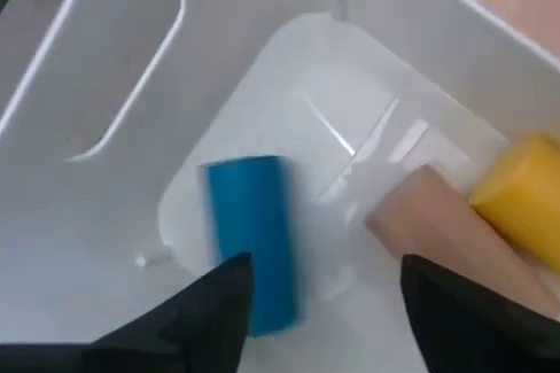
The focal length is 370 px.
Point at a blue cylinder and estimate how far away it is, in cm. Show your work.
Location: (248, 188)
Edge pixels: (243, 159), (268, 333)
Size in the image = √((268 - 243)² + (333 - 159)²) = 176 px
Physical size ≈ 6.0 cm
Depth = focal length · physical size / size in the image = 370 · 6.0 / 176 = 12.6 cm
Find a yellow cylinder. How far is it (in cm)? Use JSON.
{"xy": [551, 207], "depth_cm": 10.8}
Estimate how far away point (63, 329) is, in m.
0.11
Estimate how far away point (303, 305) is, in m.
0.16
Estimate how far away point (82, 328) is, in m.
0.12
